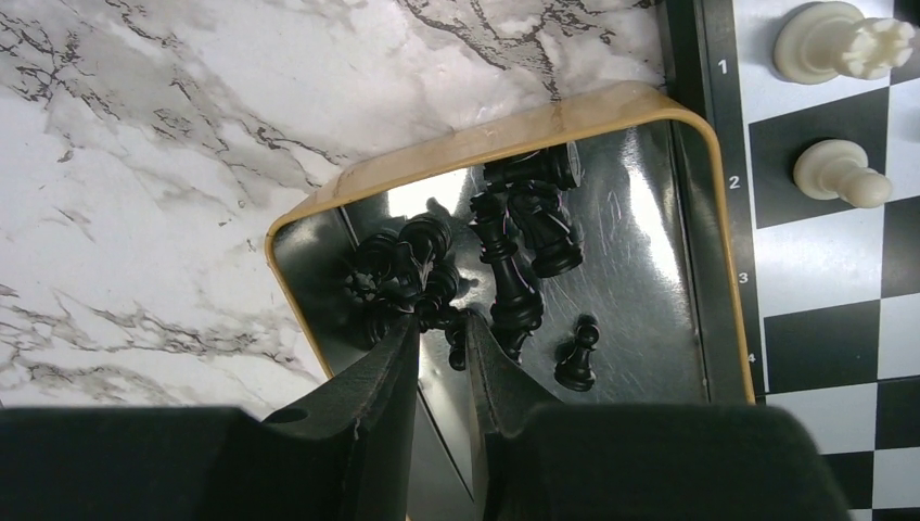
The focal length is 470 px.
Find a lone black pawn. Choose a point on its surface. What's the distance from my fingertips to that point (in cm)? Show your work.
Where the fingertips would meet: pixel (441, 325), depth ≈ 14.9 cm
Lone black pawn: pixel (577, 358), depth ≈ 17.6 cm
Ahead = object depth - fingertip depth = 17.6 - 14.9 = 2.7 cm
Right of the fingertips ≈ 5.0 cm
Down from the fingertips ≈ 1.6 cm
Distance = √(ahead² + right² + down²) = √(2.7² + 5.0² + 1.6²) = 5.9 cm
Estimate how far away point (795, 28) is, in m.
0.109
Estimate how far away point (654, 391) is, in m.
0.186
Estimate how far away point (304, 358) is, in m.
0.213
